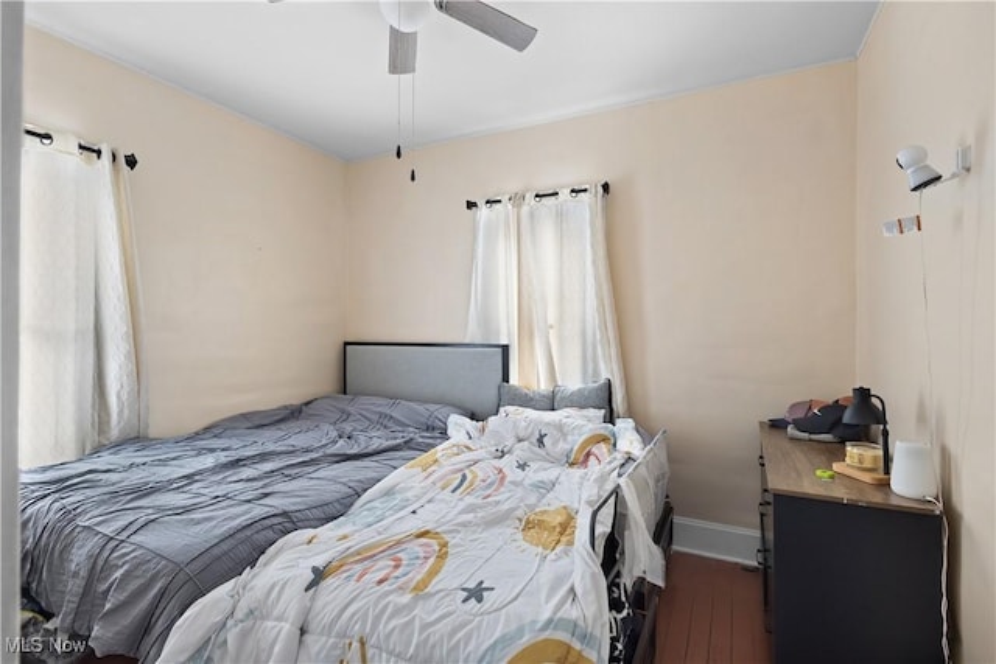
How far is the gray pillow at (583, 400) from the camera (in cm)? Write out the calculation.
Endpoints: (553, 400), (613, 400)
True size: about 36.1 cm
Size in the image = 613 - 553 = 60 px
Focal length: about 480 px
Distance from the camera = focal length * true size / size in the image = 480 * 36.1 / 60 = 288.8 cm
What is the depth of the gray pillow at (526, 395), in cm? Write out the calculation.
Endpoints: (498, 395), (554, 398)
True size: about 35.3 cm
Size in the image = sqrt((554 - 498)^2 + (398 - 395)^2) = 56 px
Distance from the camera = focal length * true size / size in the image = 480 * 35.3 / 56 = 302.6 cm
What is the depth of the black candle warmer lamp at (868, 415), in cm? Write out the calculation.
Endpoints: (854, 387), (888, 474)
True size: about 32.2 cm
Size in the image = sqrt((888 - 854)^2 + (474 - 387)^2) = 93 px
Distance from the camera = focal length * true size / size in the image = 480 * 32.2 / 93 = 166.2 cm
